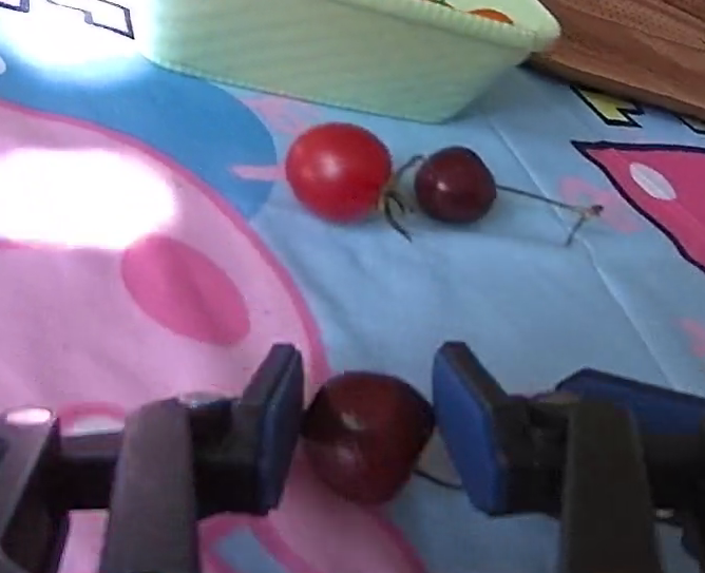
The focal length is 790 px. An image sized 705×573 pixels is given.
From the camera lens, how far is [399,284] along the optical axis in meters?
0.225

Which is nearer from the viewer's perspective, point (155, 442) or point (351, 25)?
point (155, 442)

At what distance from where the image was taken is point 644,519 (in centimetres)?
7.4

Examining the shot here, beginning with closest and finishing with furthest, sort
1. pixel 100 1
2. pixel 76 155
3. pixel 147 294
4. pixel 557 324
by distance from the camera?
pixel 147 294
pixel 76 155
pixel 557 324
pixel 100 1

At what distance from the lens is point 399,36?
0.254 m

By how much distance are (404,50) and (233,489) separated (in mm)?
191

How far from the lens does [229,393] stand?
6.89 inches

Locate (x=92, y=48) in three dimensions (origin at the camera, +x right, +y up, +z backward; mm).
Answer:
(-89, 79, -248)

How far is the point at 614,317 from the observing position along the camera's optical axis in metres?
0.257

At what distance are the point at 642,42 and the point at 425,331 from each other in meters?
0.400

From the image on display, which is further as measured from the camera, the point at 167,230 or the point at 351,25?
the point at 351,25

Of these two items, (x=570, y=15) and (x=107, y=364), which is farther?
(x=570, y=15)

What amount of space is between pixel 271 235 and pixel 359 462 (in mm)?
89

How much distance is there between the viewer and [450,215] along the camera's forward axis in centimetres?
25.0

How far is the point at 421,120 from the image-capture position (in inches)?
11.87

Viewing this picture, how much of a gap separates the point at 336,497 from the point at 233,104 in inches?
5.68

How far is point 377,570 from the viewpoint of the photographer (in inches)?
6.18

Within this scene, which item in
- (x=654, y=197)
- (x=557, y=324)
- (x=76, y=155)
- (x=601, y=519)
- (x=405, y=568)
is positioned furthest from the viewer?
(x=654, y=197)

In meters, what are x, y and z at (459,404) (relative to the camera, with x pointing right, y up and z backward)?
(0.018, -0.020, -0.131)

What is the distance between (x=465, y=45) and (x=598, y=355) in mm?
115

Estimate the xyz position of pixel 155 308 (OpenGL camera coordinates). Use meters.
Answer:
(-0.046, -0.006, -0.183)

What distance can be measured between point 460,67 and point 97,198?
141 mm

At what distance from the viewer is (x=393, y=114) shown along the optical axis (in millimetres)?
294
